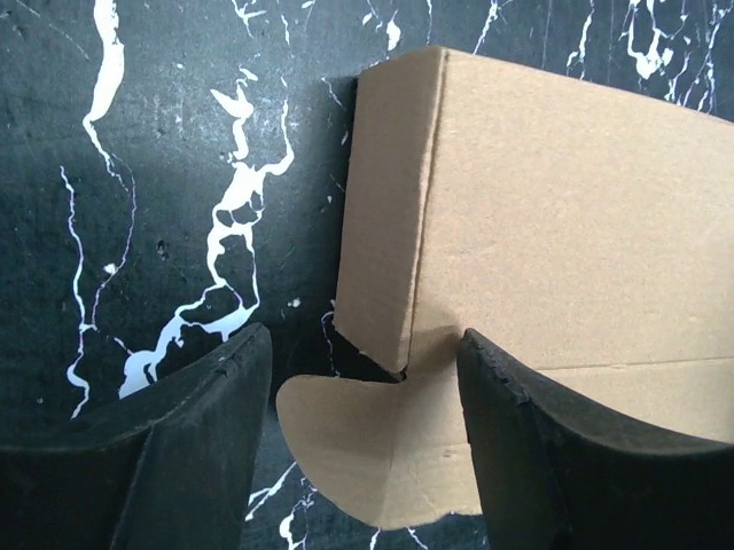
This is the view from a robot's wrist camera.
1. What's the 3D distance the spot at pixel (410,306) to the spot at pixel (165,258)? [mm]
80 mm.
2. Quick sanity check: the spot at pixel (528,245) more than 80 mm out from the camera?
Yes.
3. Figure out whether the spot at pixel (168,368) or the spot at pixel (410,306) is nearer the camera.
The spot at pixel (410,306).
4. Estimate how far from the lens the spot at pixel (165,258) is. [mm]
159 mm.
